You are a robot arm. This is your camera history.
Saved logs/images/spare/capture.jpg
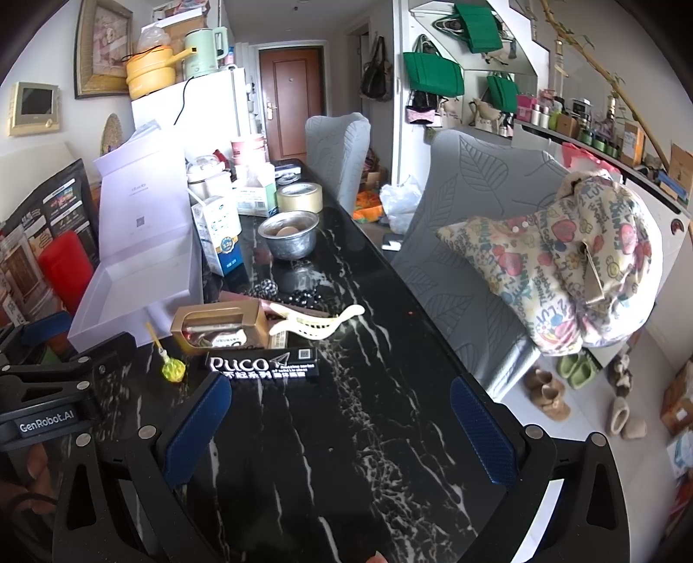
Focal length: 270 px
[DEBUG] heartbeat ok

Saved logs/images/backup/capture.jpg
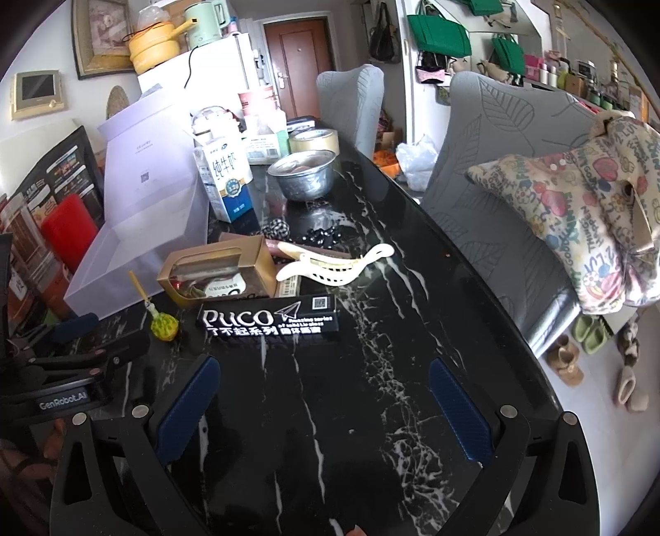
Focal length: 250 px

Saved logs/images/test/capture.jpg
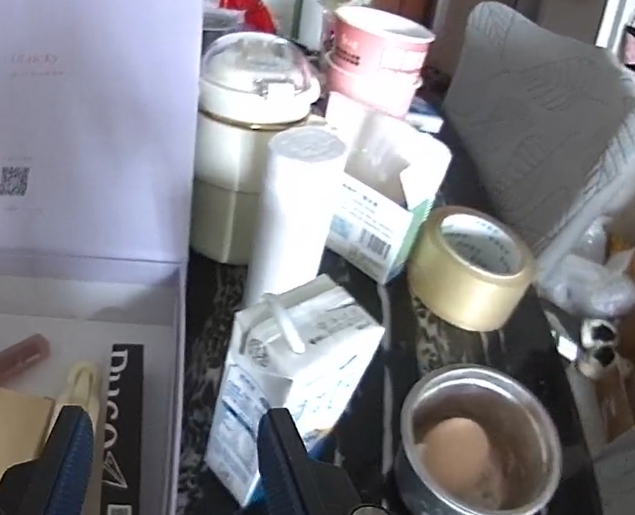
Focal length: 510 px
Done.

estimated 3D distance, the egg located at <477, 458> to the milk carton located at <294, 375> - 15.5 centimeters
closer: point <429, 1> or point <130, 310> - point <130, 310>
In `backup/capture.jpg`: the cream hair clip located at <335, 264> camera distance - 22.1 centimeters
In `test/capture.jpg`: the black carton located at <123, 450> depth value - 22.4 centimeters
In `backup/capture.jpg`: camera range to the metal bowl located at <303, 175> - 30.7 centimeters
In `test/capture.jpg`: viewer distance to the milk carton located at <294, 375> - 17.8 centimeters
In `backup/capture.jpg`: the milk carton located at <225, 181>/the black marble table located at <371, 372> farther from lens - the milk carton
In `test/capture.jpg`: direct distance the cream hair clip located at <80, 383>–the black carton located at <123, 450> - 6.2 centimeters
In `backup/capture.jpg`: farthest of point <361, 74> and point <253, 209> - point <361, 74>
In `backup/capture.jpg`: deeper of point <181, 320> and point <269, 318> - point <181, 320>
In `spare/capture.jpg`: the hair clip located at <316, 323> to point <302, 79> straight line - 403.0 centimeters
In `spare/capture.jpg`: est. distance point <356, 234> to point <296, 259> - 13.6 centimeters
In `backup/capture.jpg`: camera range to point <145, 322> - 23.6 centimeters
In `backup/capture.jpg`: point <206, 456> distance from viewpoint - 13.8 centimeters
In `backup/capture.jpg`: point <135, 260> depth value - 22.8 centimeters
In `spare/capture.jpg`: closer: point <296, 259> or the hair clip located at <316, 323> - the hair clip located at <316, 323>
